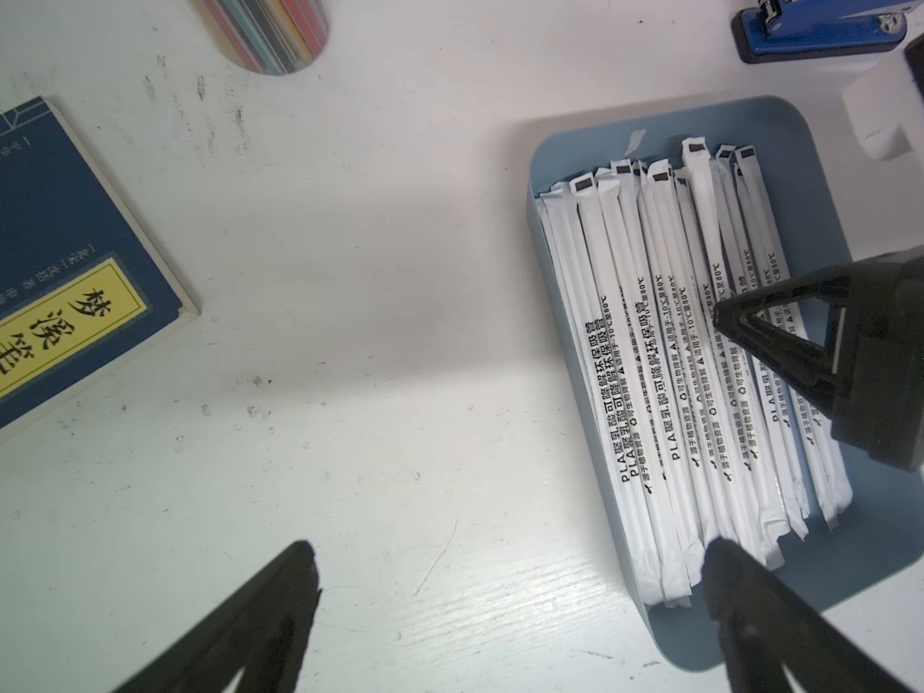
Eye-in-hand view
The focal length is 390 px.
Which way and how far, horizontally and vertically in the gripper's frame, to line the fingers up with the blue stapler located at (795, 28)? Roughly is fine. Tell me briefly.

Shift 0.20 meters to the right and 0.15 meters up.

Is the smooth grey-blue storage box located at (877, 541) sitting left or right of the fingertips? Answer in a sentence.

With respect to the fingers, the smooth grey-blue storage box located at (877, 541) is located on the right.

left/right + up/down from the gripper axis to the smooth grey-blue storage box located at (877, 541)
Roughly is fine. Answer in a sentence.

Move the gripper 0.21 meters to the right and 0.12 meters down.

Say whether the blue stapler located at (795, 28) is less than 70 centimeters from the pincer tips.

Yes

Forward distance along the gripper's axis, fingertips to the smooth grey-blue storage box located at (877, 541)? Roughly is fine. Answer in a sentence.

Only counting the approach direction, the smooth grey-blue storage box located at (877, 541) is forward of the fingertip plane by 0.10 meters.

